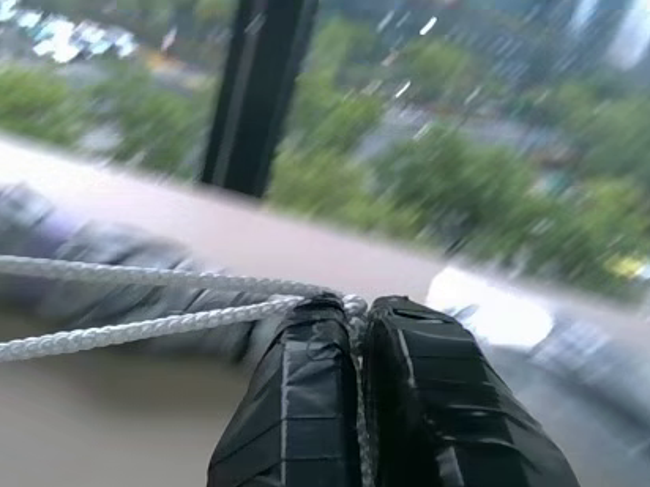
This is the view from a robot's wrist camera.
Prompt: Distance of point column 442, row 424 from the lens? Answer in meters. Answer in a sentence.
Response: Relative to the camera, point column 442, row 424 sits at a depth of 0.063 meters.

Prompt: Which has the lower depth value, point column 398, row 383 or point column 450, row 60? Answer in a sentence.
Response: Of point column 398, row 383 and point column 450, row 60, nearest the camera position is point column 398, row 383.

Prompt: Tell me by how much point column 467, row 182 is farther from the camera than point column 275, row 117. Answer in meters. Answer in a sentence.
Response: Measured from the camera, point column 467, row 182 sits behind point column 275, row 117 by 0.216 meters.

